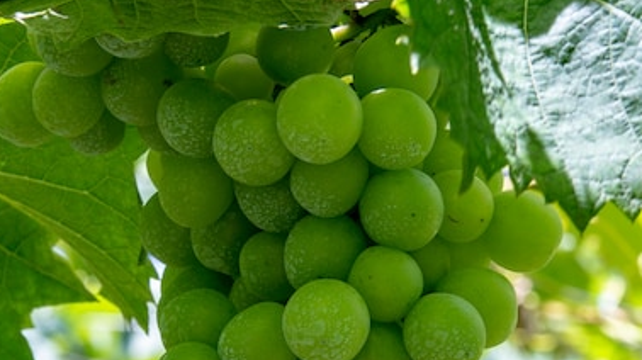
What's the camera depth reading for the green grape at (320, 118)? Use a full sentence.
In this image, the depth of the green grape at (320, 118) is roughly 371 mm.
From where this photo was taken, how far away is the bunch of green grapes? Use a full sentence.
The camera depth at the bunch of green grapes is 377 mm.
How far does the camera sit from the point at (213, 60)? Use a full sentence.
Seen from the camera, the point at (213, 60) lies at a depth of 409 mm.
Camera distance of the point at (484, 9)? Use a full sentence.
By my estimate, the point at (484, 9) is 375 mm from the camera.
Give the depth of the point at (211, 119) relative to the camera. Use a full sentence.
In this image, the depth of the point at (211, 119) is roughly 396 mm.
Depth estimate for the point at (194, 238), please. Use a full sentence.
The camera is separated from the point at (194, 238) by 415 mm.
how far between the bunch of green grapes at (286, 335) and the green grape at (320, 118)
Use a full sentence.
The distance separating the bunch of green grapes at (286, 335) and the green grape at (320, 118) is roughly 43 mm.
